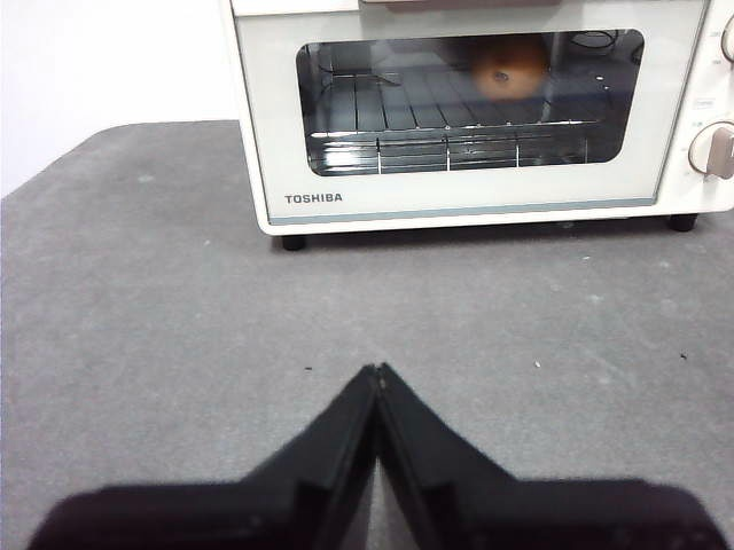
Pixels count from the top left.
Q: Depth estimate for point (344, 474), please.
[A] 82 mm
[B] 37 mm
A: [A] 82 mm
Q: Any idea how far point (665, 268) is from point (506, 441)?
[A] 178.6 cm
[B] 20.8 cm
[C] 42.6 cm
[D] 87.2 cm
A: [B] 20.8 cm
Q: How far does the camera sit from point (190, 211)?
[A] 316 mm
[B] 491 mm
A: [B] 491 mm
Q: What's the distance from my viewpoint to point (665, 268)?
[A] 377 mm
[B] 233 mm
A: [A] 377 mm
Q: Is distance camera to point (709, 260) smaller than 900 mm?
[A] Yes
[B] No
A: [A] Yes
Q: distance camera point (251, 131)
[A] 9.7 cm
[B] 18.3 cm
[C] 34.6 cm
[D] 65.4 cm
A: [C] 34.6 cm
